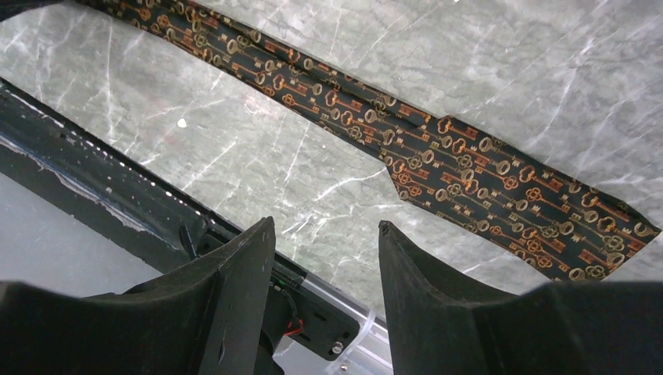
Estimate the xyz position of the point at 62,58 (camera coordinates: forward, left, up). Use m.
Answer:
(0.337, 0.277, 0.128)

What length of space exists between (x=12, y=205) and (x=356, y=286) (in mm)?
461

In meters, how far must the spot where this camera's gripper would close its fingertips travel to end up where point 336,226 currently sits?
0.182

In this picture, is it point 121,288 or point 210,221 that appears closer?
point 210,221

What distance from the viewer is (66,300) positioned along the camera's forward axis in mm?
40

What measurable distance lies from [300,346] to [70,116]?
36.4 centimetres

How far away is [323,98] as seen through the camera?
27.3 cm

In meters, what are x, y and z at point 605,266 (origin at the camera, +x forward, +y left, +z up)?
(0.237, -0.189, -0.057)

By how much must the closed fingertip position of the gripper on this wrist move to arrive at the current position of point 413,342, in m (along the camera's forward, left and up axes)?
(-0.073, -0.023, -0.017)

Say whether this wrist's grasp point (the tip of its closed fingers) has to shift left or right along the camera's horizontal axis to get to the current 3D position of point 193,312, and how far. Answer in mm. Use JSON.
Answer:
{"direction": "left", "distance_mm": 22}

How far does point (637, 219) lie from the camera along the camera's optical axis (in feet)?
0.747

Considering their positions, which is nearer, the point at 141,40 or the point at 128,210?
the point at 141,40

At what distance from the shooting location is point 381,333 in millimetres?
366

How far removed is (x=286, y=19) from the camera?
0.267m

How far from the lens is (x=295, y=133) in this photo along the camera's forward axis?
303 millimetres

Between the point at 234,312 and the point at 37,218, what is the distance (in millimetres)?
503

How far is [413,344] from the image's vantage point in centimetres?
7.5

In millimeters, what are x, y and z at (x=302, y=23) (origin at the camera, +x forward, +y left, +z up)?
(265, 28, 128)

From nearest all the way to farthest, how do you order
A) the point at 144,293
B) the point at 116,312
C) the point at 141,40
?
the point at 116,312, the point at 144,293, the point at 141,40

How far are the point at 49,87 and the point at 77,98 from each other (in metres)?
0.036

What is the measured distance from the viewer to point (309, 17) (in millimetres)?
262

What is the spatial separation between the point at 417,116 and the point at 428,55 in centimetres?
4.5

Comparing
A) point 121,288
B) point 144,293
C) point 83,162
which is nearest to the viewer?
point 144,293

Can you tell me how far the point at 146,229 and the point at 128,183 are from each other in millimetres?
56

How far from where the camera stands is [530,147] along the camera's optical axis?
25.8 cm

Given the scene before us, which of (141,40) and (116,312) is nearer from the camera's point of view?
(116,312)

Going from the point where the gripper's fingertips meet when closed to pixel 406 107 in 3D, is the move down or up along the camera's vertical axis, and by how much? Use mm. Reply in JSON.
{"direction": "up", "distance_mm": 80}
